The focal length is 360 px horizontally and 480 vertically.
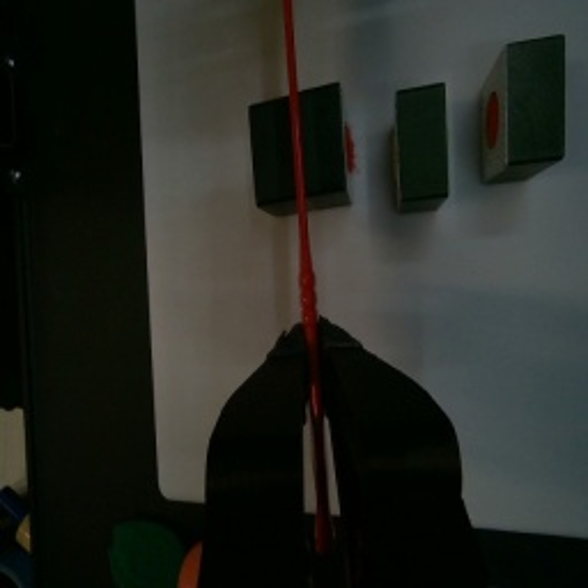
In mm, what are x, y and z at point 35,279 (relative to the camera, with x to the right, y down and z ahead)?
(-193, -8, 263)

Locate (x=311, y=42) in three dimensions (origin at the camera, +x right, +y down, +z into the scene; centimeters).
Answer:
(0.9, -11.0, 20.9)

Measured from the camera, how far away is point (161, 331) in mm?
237

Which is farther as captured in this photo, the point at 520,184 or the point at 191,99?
the point at 191,99

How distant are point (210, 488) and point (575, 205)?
0.199 metres

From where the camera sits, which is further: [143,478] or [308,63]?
[143,478]

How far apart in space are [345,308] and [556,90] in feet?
0.391

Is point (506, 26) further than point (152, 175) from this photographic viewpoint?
No

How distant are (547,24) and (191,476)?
10.95 inches

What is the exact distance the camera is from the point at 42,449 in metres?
0.264

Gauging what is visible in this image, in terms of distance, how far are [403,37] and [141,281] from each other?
196mm

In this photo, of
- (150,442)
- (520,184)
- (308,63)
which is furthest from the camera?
(150,442)

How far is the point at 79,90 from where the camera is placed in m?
0.251

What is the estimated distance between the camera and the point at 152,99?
236mm

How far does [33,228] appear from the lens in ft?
0.861

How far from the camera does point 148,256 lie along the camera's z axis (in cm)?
23.9

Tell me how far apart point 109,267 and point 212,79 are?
118mm

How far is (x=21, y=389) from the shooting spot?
0.266 m

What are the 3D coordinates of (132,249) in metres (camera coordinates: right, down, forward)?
(-0.111, -0.023, 0.242)

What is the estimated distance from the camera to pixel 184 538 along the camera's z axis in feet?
0.773

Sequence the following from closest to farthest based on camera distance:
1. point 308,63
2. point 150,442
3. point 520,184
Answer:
point 520,184 → point 308,63 → point 150,442

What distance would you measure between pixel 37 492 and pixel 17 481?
0.062 ft

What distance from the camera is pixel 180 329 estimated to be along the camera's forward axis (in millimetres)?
234
